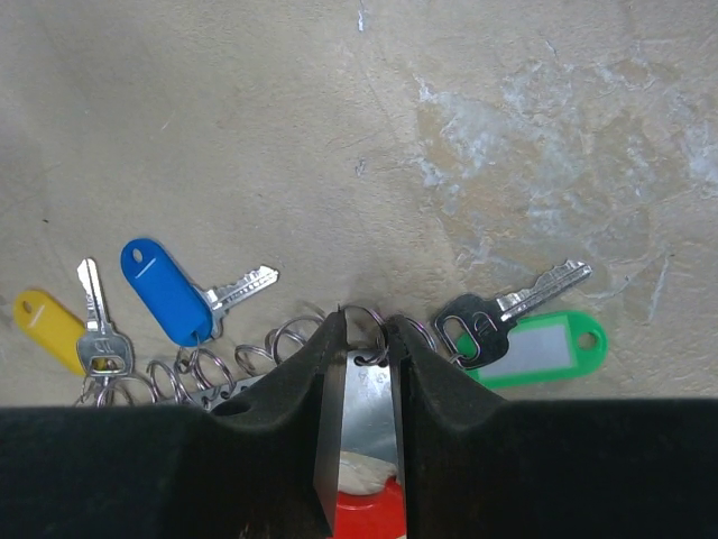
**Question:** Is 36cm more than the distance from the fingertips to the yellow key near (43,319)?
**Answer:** Yes.

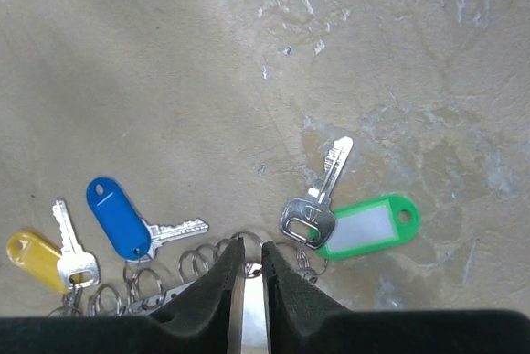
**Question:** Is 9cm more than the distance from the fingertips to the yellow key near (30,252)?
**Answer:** No.

